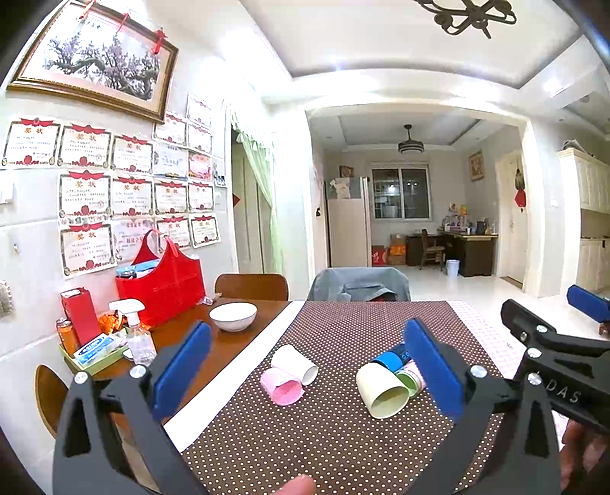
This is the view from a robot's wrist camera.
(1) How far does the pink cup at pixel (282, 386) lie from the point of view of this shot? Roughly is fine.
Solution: 0.41m.
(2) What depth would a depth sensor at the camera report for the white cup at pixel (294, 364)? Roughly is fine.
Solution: 0.47m.
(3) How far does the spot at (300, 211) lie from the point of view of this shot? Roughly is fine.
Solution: 2.60m.
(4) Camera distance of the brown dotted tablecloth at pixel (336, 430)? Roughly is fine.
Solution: 0.32m.
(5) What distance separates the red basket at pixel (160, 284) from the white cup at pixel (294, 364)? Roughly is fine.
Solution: 0.66m.
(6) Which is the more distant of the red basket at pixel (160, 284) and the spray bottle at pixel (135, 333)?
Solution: The red basket.
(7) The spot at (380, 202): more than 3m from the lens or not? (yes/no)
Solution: Yes.
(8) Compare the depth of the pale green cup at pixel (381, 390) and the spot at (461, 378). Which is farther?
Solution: The pale green cup at pixel (381, 390).
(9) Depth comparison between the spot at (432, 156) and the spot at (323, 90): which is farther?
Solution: The spot at (432, 156).
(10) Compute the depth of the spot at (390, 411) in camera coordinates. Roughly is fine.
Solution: 0.34m.
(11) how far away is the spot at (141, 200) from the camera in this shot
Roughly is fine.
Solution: 0.91m.
